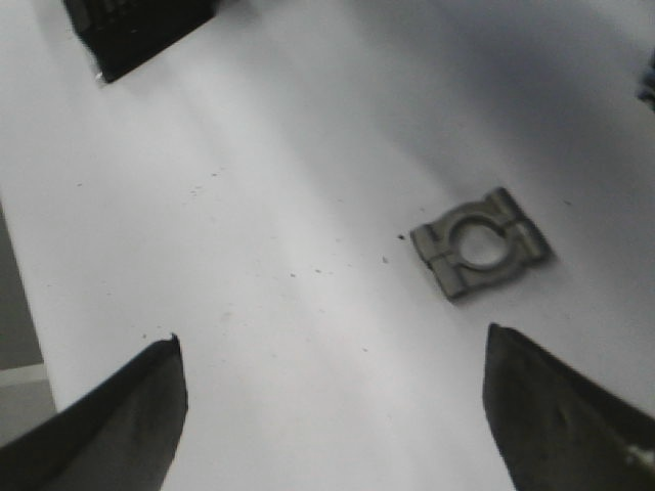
Tell me the distance from the viewpoint to the spot at (56,18). Measure in cm. Answer: Close to 40.0 centimeters.
From this vantage point, how far off is the spot at (260,404) (cm)? Answer: 25.1 centimeters, roughly.
With the spot at (478,413) as zero, what's the depth of the spot at (319,250) (cm)? Answer: By about 4.7 centimeters.
Give me the range from the camera to the spot at (494,389). Measure in cm. Answer: Approximately 11.0 centimeters.
Give the depth of the spot at (300,155) relative to the camera. Measure in cm. Answer: The spot at (300,155) sits about 29.8 centimeters away.
Where along the depth axis is the spot at (199,286), counting from the camera (cm)? Answer: Depth: 28.3 centimeters.
